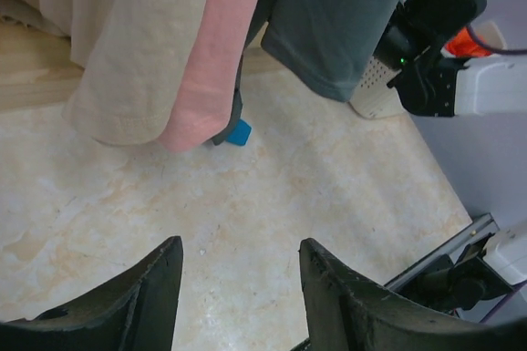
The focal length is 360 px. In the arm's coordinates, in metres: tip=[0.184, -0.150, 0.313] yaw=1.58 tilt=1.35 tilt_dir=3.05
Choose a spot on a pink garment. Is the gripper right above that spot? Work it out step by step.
Pink garment: pixel (201, 109)
Where the gripper would land: (136, 327)
Error right in the image ≈ 0.002 m
Error up in the image ≈ 0.146 m
Image right, in the arm's axes = (cos(yaw), sin(yaw)) = (cos(1.58), sin(1.58)) = (-0.009, 1.000)
Image up, in the arm's axes = (-sin(yaw), cos(yaw)) = (-1.000, -0.009)
Move = error right × image right + error up × image up = 0.002 × (-0.009, 1.000) + 0.146 × (-1.000, -0.009) = (-0.146, 0.001) m
Target = tip + move = (0.184, -0.150) + (-0.146, 0.001) = (0.038, -0.149) m
Length of the move = √((-0.146)² + 0.001²) = 0.146 m
Lined up (within 0.02 m)? 0.146 ≥ 0.02, so no
